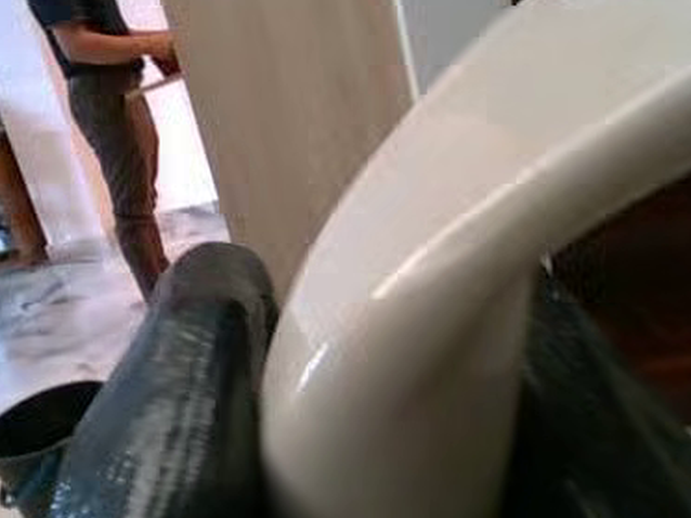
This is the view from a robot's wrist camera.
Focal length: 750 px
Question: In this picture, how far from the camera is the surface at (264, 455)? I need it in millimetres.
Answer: The camera is 76 millimetres from the surface at (264, 455).

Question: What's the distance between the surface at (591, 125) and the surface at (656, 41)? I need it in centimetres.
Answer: Around 1.2 centimetres, point to point.

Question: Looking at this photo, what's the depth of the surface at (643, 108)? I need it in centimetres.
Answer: Roughly 8.2 centimetres.

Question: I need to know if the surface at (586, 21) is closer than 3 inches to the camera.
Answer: No.

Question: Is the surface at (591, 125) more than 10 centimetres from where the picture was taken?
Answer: No.

